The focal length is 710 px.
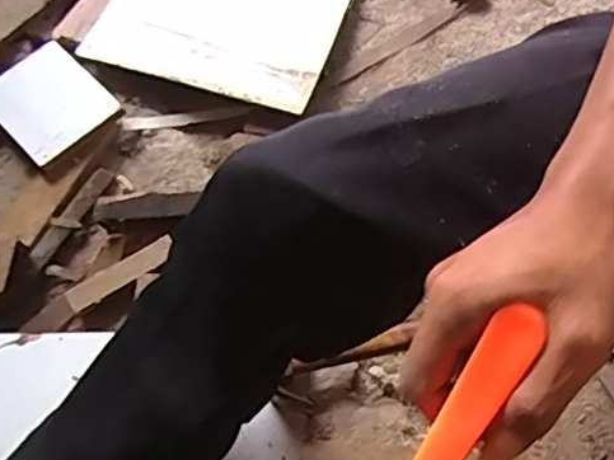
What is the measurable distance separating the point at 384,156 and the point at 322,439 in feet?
1.001

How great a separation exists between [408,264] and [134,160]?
400 mm

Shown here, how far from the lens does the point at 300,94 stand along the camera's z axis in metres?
0.796

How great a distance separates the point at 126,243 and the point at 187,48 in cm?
24.8

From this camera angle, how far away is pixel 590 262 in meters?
0.281

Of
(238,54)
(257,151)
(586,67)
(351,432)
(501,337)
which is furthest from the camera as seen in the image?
(238,54)

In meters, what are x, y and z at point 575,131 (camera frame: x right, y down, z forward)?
(0.131, -0.048, 0.333)

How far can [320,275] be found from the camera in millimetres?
467

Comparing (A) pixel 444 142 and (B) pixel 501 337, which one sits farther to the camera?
(A) pixel 444 142

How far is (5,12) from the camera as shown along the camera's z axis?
2.831ft

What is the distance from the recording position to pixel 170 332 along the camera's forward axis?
1.613ft

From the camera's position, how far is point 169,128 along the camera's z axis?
814 mm

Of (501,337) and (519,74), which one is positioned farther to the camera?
(519,74)

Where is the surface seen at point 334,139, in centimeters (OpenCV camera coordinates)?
(1.8, -5.6, 43.8)

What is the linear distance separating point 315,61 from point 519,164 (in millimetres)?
449

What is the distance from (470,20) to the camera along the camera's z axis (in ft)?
2.772

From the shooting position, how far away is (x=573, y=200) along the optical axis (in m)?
0.301

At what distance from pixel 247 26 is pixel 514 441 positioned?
673 mm

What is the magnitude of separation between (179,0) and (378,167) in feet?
1.799

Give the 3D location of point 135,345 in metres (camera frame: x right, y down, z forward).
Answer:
(-0.115, 0.078, 0.515)

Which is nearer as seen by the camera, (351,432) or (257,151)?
(257,151)

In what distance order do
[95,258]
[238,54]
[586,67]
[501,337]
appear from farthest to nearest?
[238,54], [95,258], [586,67], [501,337]

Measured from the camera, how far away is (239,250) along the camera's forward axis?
46.1 centimetres
